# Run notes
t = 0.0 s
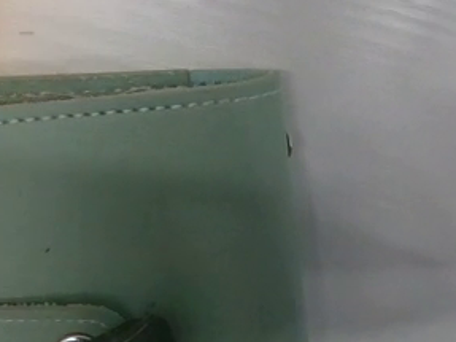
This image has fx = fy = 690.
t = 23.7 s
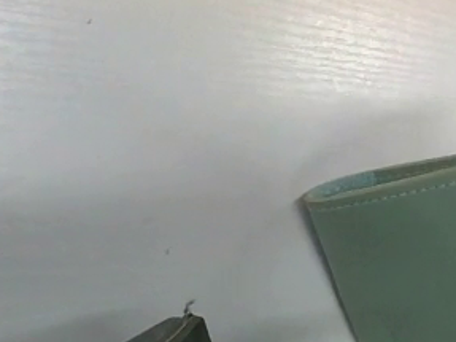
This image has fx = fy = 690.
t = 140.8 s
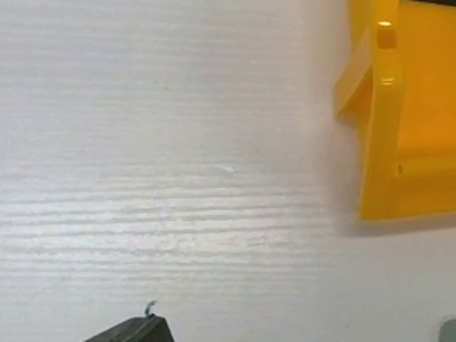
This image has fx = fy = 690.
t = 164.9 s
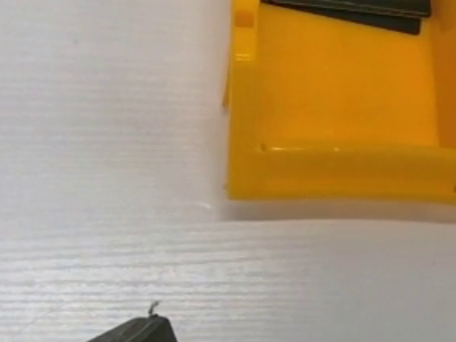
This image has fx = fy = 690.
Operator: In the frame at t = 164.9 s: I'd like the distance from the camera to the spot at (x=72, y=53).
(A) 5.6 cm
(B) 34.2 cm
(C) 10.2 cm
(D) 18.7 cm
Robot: B
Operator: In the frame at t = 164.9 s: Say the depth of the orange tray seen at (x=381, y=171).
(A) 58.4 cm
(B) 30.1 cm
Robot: B
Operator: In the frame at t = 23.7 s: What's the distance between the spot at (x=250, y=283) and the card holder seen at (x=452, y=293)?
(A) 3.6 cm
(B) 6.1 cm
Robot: B
